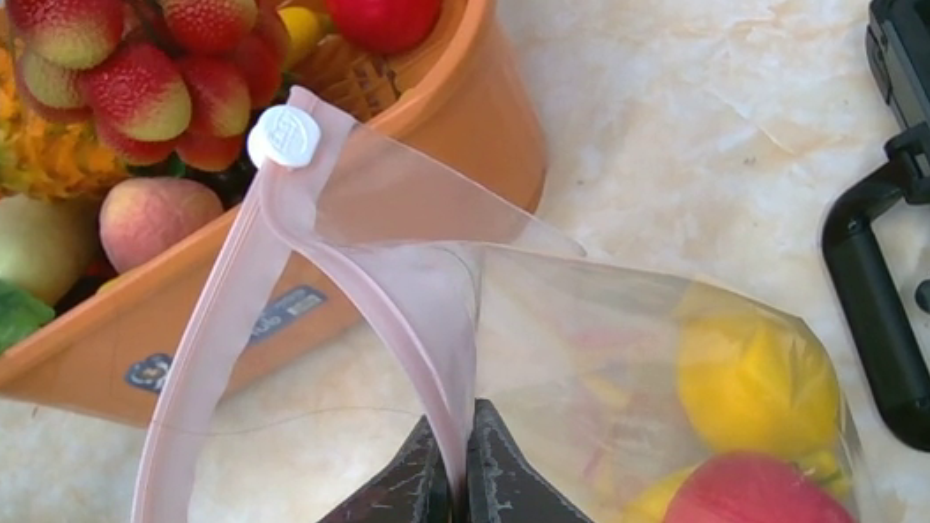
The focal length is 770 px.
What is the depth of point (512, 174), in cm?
44.3
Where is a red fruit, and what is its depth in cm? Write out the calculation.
Location: (62, 4)
Edges: (7, 15), (122, 15)
Span in the image = 122 - 7 = 115 px
Physical span: about 4.1 cm
Distance from the camera = focal length * physical span / span in the image = 770 * 4.1 / 115 = 27.5 cm
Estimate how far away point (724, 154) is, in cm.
45.1
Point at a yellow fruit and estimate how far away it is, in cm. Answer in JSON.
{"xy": [48, 161], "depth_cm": 43.6}
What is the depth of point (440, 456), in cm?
11.4
